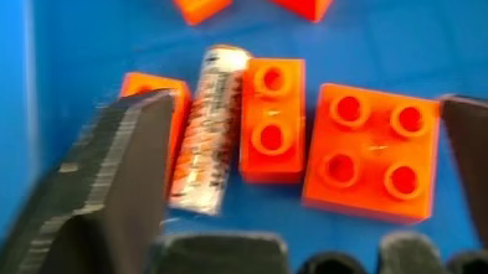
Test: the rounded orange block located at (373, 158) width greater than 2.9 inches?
No.
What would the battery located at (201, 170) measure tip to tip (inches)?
1.9 inches.
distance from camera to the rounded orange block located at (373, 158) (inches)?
4.8 inches.
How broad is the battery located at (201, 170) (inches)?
0.5 inches.
